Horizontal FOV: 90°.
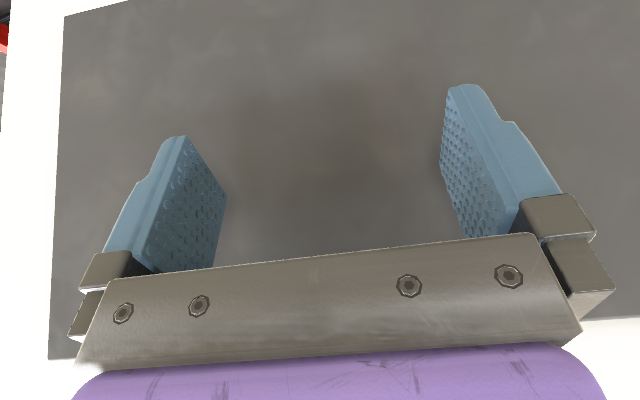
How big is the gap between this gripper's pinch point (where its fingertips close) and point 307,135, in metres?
0.05

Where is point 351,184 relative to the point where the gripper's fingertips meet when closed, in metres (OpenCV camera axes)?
(0.016, 0.012, 0.036)

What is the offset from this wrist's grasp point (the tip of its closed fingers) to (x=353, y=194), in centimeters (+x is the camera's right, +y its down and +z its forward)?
(1.7, 1.7, 3.5)

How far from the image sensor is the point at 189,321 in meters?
0.07

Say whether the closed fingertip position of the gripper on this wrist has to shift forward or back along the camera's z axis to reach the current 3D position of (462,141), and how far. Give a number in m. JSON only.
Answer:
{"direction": "back", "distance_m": 0.029}

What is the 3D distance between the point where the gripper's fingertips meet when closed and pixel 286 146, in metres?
0.05

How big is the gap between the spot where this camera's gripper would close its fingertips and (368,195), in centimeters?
4.5

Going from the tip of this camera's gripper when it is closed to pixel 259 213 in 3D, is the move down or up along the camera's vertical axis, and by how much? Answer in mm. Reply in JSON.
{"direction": "down", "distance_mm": 27}

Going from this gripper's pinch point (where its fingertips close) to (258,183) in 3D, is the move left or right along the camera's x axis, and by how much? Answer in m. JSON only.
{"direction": "left", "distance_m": 0.033}

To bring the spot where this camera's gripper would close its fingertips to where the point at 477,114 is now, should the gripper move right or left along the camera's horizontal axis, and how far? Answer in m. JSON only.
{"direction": "right", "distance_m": 0.047}

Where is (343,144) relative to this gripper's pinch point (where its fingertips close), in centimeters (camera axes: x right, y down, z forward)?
(1.2, -0.9, 4.0)

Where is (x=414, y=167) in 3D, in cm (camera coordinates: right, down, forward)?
(4.7, -1.6, 16.2)

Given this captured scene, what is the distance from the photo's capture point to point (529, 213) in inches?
2.84

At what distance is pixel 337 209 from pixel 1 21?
58.4 cm

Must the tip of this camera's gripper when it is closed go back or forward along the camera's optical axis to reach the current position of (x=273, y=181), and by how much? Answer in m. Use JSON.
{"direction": "forward", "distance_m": 0.043}

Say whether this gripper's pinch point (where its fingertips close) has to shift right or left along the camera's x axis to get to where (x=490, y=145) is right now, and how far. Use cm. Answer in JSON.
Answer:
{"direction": "right", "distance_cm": 4.7}

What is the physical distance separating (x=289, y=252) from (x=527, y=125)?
5.20 inches

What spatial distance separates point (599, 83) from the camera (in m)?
0.15

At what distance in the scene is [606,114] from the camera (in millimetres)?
151

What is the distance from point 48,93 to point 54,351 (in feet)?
0.56
